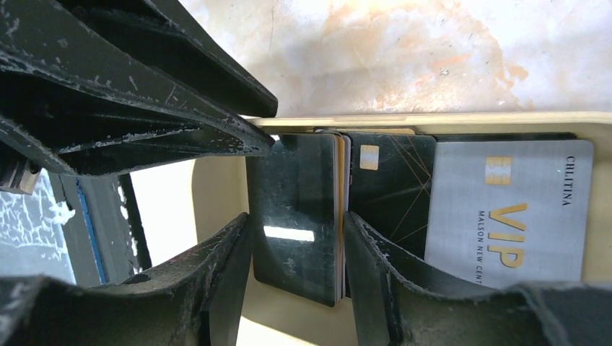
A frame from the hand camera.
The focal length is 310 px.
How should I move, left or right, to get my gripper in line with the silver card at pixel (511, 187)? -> right
